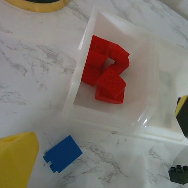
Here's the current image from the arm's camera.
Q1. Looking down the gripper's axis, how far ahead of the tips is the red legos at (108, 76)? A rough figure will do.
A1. Approx. 16 cm.

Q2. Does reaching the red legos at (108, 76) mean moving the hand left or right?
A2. That's left.

